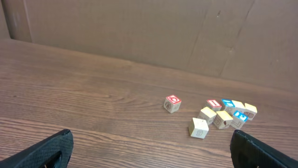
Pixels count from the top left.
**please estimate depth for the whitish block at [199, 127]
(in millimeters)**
312 millimeters

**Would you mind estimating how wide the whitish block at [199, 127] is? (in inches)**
1.6 inches

